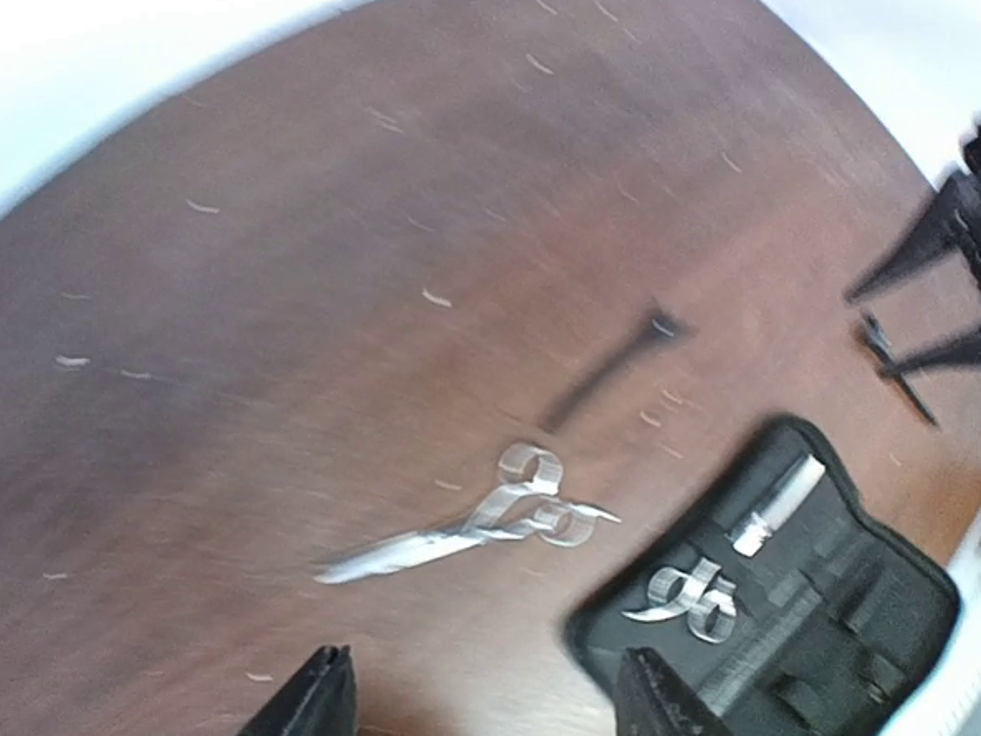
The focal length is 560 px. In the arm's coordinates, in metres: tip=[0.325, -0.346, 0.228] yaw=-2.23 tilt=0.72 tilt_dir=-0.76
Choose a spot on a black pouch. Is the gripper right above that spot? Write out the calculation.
Black pouch: pixel (839, 616)
Going straight down, the gripper lands at: (451, 591)
Error right in the picture ≈ 0.254 m
Error up in the picture ≈ -0.034 m
Picture right, in the arm's axes = (cos(yaw), sin(yaw)) = (cos(-2.23), sin(-2.23)) = (-0.612, -0.790)
Picture up, in the arm's axes = (-sin(yaw), cos(yaw)) = (0.790, -0.612)
Move = error right × picture right + error up × picture up = 0.254 × (-0.612, -0.790) + (-0.034) × (0.790, -0.612) = (-0.182, -0.180) m
Goal = tip + move = (0.325, -0.346) + (-0.182, -0.180) = (0.143, -0.526) m
Distance to move = √((-0.182)² + (-0.180)²) = 0.256 m
Lined up (within 0.02 m)? 0.256 ≥ 0.02, so no
